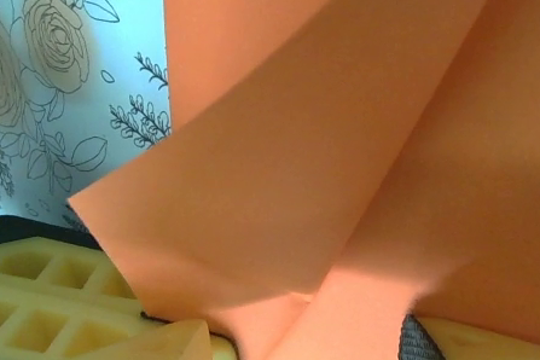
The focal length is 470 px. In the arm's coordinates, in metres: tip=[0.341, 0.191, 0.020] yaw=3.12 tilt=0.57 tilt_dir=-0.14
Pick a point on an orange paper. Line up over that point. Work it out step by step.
Orange paper: pixel (303, 208)
Where the gripper would land: (317, 332)
Error right in the image: about 0.000 m
Error up in the image: about 0.030 m
Image right, in the arm's axes = (cos(yaw), sin(yaw)) = (cos(3.12), sin(3.12)) = (-1.000, 0.022)
Image up, in the arm's axes = (-sin(yaw), cos(yaw)) = (-0.022, -1.000)
Move = error right * image right + error up * image up = 0.000 * (-1.000, 0.022) + 0.030 * (-0.022, -1.000) = (-0.001, -0.030) m
Goal = tip + move = (0.341, 0.191) + (-0.001, -0.030) = (0.340, 0.161) m
Length of the move = sqrt((-0.001)^2 + (-0.030)^2) = 0.030 m
Lined up before moving (within 0.02 m)? 0.030 >= 0.02, so no
